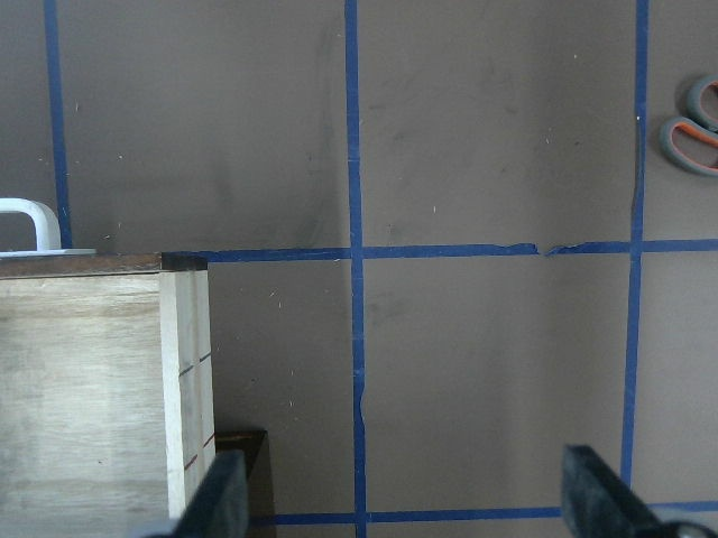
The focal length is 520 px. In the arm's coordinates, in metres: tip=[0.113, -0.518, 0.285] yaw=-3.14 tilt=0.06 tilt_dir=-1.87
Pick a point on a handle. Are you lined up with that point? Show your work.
Handle: at (38, 212)
Spot straight below the gripper: (372, 321)
Offset right in the image ≈ -0.191 m
Offset up in the image ≈ 0.088 m
Image right, in the arm's axes = (cos(yaw), sin(yaw)) = (cos(-3.14), sin(-3.14)) = (-1.000, -0.002)
Image up, in the arm's axes = (-sin(yaw), cos(yaw)) = (0.002, -1.000)
Move = offset right × image right + offset up × image up = -0.191 × (-1.000, -0.002) + 0.088 × (0.002, -1.000) = (0.191, -0.088) m
Goal = tip + move = (0.113, -0.518) + (0.191, -0.088) = (0.304, -0.606) m
Length of the move = √(0.191² + (-0.088)²) = 0.210 m
Lined up (within 0.02 m)? 0.210 ≥ 0.02, so no
